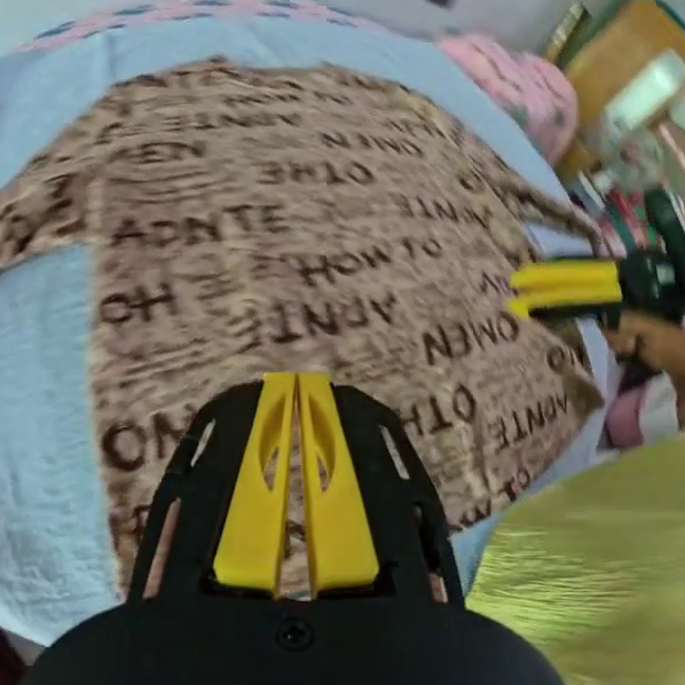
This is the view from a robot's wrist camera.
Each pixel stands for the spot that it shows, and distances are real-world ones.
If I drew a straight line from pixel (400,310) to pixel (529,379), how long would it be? 10.6 in
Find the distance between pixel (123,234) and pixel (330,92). 20.9 in
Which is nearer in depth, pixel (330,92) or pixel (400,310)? pixel (400,310)
